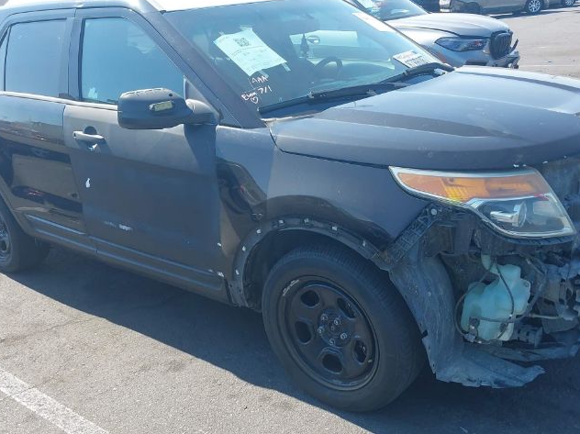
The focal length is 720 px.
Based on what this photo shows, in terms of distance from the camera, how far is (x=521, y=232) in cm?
289

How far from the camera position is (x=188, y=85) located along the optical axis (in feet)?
12.3

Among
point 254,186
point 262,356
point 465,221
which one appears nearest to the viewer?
point 465,221

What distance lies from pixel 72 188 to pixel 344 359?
2.13 meters

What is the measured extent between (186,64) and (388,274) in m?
1.57

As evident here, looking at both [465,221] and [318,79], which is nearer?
[465,221]

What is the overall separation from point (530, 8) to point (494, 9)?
158 cm

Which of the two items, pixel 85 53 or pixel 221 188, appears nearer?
pixel 221 188

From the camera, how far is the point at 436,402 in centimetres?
350

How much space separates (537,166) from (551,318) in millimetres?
662

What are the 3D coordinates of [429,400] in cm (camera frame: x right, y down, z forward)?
(69, 91, 352)

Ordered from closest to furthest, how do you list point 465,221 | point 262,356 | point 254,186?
1. point 465,221
2. point 254,186
3. point 262,356

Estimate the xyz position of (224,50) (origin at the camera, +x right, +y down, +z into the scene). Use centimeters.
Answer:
(-35, -89, 386)

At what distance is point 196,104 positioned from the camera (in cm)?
363

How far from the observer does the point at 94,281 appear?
553 cm

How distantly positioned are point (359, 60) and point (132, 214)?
1.60 meters

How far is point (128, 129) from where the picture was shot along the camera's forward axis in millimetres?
3847

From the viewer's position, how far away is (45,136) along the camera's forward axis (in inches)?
180

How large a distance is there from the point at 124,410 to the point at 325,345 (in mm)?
1130

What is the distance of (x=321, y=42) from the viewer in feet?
14.0

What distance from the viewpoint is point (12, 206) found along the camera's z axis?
17.1 ft

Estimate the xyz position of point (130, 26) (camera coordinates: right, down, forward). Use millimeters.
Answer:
(-901, -1081, 4099)

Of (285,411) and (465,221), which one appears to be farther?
(285,411)
